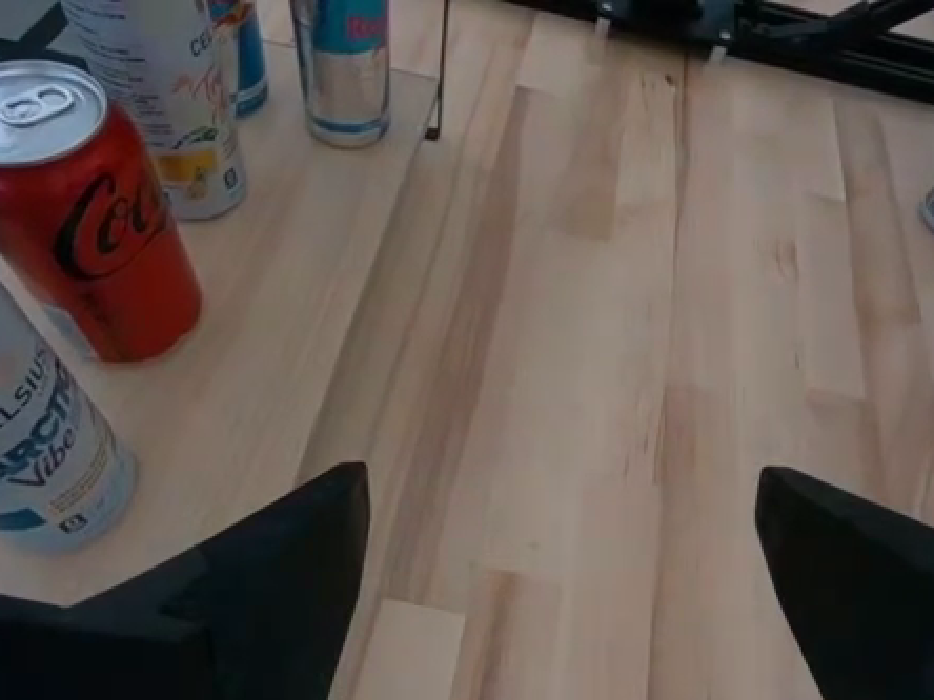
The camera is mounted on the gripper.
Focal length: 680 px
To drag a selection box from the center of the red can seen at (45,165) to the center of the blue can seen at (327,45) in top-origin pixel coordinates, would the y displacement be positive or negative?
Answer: negative
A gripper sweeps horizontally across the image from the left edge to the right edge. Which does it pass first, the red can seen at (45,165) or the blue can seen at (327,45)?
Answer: the red can
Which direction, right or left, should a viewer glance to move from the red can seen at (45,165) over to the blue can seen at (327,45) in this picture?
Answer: right
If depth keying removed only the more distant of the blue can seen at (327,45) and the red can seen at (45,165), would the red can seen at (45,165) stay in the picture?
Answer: yes
